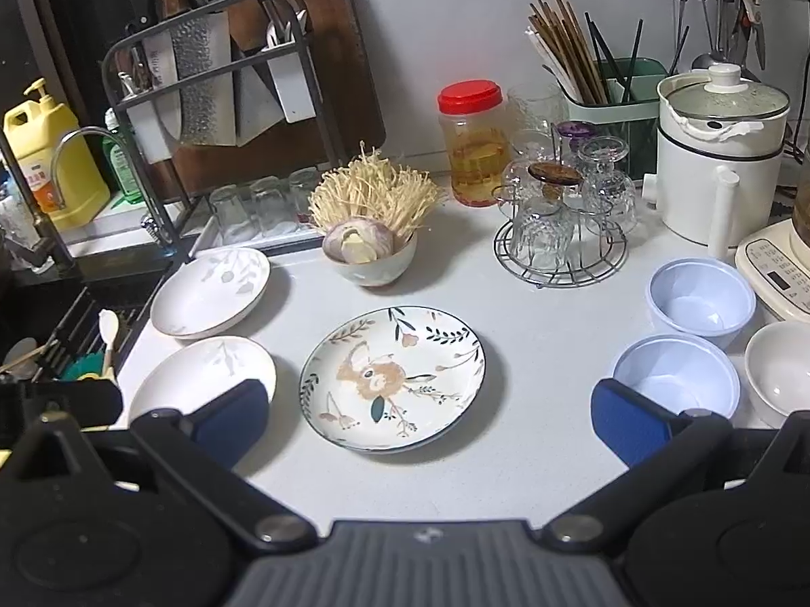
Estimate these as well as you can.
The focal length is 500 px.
Operator: if the fingers only open to 4 inches, is the flower-patterned plate at (397,374) narrow enough for them? Yes or no?
Robot: no
Operator: Tell me if the small white bowl at (695,294) is up or down from the white pot at (718,169) in this photo.
Robot: down
Operator: To reach the small white bowl at (695,294), which way would the flower-patterned plate at (397,374) need to slide across the image, right or left?
Robot: right
Operator: How far should the flower-patterned plate at (397,374) move left/right, up/down and forward/back, in the camera's frame, to reach where the white pot at (718,169) is? Give it in inches. Roughly is fine.
Robot: right: 14 inches, up: 9 inches, forward: 0 inches
